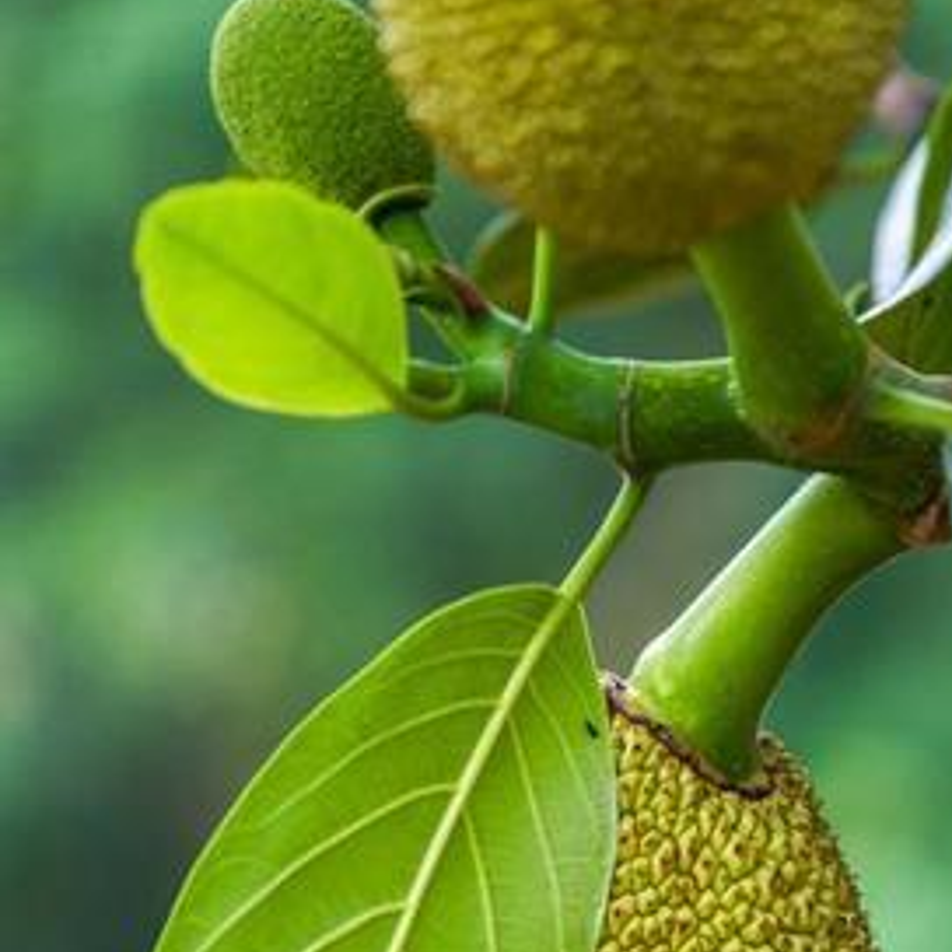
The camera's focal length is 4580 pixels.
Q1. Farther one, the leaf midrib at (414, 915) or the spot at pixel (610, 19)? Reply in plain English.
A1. It would be the leaf midrib at (414, 915).

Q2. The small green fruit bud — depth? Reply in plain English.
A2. 79.3 centimeters, roughly.

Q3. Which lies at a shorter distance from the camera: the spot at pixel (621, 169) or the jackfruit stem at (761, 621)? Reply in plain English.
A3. The nearer one is the spot at pixel (621, 169).

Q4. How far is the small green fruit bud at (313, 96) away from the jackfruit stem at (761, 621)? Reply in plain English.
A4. roughly 12.8 centimeters

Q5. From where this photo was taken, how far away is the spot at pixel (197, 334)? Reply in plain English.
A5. I'd estimate 71.9 centimeters.

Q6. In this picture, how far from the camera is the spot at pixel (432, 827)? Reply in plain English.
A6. About 80.4 centimeters from the camera.

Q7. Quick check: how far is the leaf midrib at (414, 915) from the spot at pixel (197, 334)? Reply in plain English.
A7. roughly 13.1 centimeters

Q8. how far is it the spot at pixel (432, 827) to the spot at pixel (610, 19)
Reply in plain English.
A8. About 19.7 centimeters, straight-line.

